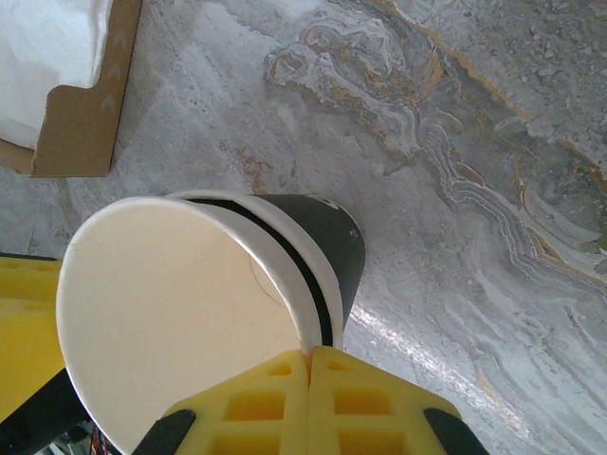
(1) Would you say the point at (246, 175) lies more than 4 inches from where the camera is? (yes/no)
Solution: yes
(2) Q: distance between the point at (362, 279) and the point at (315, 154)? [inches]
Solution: I'd say 3.1 inches.
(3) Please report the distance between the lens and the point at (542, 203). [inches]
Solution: Around 7.0 inches.
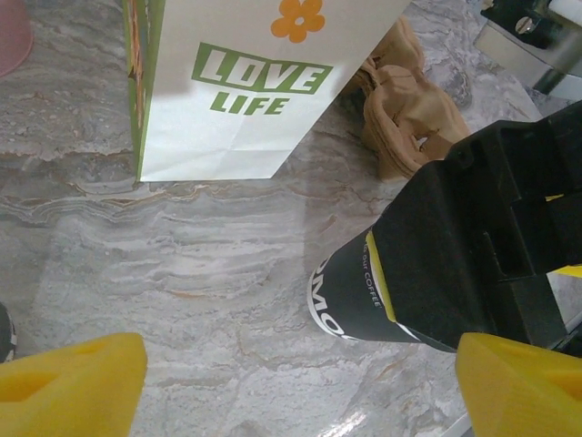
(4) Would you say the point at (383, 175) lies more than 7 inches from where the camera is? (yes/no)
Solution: yes
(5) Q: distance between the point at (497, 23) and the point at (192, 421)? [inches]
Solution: I'd say 10.4 inches.
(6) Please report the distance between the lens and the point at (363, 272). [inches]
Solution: Around 7.0 inches.
